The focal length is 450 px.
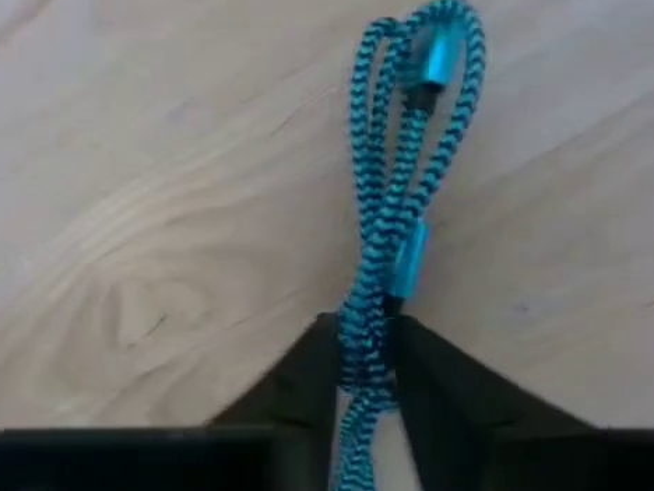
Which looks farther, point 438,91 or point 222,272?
point 222,272

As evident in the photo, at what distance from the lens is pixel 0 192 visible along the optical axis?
118 millimetres

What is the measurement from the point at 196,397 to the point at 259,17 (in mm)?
99

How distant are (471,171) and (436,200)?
10 mm

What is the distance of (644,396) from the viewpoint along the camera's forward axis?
11.0 cm

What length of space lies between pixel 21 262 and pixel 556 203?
138 millimetres

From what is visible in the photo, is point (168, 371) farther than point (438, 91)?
Yes

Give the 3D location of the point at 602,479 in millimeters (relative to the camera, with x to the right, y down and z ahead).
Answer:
(23, 19, 37)

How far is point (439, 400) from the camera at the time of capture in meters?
0.071

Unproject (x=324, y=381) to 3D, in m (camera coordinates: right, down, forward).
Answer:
(0.000, 0.022, 0.073)

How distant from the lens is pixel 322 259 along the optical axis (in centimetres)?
11.2

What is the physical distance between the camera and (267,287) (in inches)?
4.53

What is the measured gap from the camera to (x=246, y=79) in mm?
105

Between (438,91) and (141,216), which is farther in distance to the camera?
(141,216)

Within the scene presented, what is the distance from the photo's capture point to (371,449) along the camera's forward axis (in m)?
0.120

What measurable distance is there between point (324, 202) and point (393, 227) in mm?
22

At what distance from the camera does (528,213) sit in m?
0.104

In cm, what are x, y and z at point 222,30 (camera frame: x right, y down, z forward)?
(-2.4, -4.9, 10.3)

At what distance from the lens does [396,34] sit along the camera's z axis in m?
0.094

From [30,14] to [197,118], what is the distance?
48mm

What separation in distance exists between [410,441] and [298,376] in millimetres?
31
